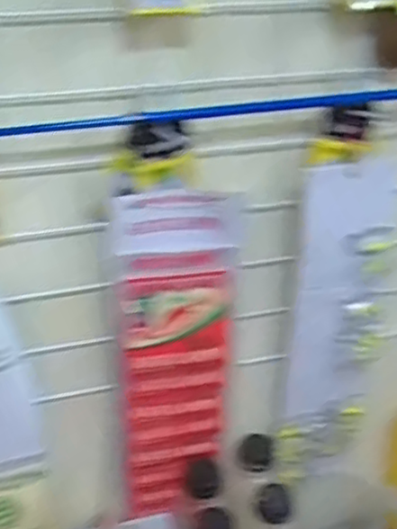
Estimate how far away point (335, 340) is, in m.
0.71
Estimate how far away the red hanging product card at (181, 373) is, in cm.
67.8
